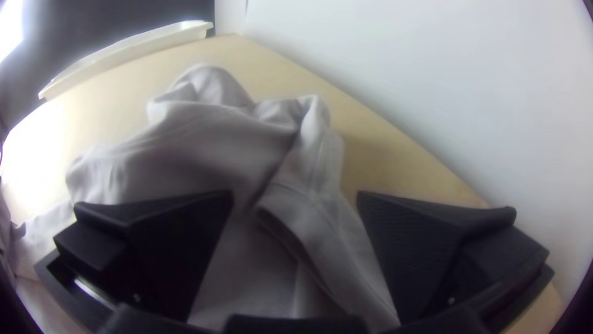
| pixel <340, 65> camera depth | 51 cm |
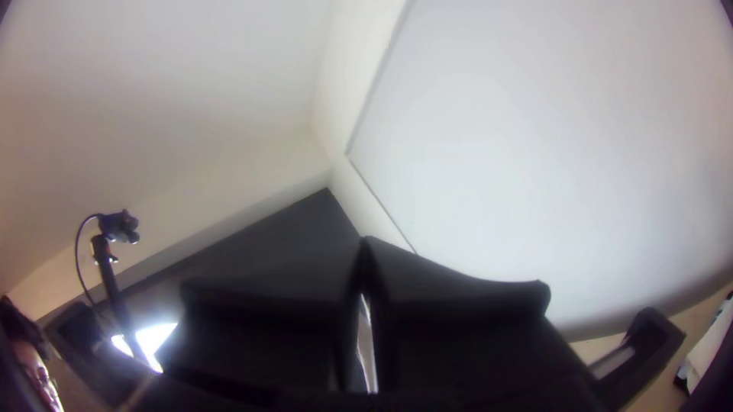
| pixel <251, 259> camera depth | 169 cm |
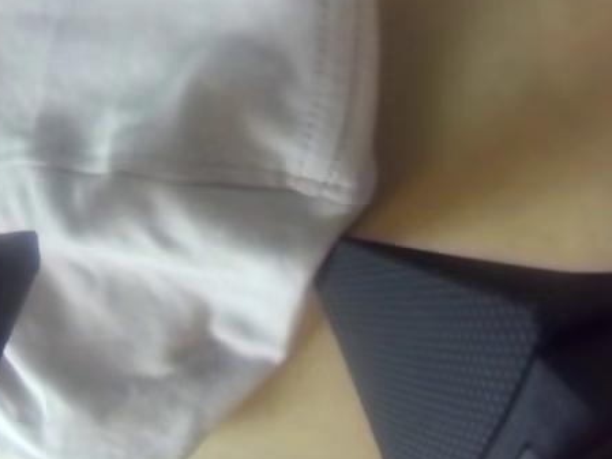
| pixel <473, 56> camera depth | 10 cm |
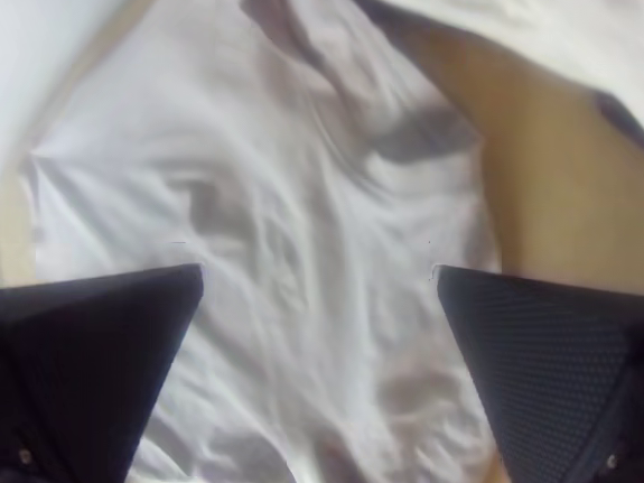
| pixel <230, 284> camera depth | 30 cm |
